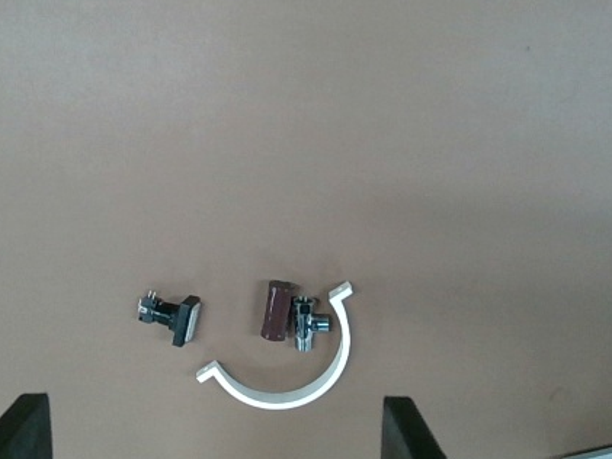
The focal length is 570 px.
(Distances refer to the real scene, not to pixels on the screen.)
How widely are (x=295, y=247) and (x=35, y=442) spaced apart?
48.5cm

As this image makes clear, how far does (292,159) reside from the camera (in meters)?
0.60

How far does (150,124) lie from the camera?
58.5 cm

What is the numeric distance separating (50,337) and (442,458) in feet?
1.97

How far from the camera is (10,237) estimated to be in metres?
0.60

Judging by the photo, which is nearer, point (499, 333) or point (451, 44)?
point (451, 44)

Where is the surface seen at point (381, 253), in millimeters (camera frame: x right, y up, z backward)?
(81, -26, -626)

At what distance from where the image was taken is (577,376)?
667 millimetres

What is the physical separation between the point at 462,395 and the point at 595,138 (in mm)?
314

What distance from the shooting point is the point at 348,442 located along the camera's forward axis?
66.8cm

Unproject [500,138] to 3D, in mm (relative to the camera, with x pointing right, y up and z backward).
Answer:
(202, 96, -608)

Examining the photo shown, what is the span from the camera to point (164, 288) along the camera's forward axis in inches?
24.45

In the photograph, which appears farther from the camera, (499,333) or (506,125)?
(499,333)

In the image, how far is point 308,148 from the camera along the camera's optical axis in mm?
599

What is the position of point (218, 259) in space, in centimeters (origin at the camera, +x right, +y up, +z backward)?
(-9.7, -3.3, -61.7)

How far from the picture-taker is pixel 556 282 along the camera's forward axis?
2.110 ft

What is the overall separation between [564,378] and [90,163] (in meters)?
0.58

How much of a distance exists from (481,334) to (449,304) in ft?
0.17

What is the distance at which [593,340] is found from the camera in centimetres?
65.9

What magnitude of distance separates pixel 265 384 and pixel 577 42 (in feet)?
1.61

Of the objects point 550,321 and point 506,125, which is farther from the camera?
point 550,321
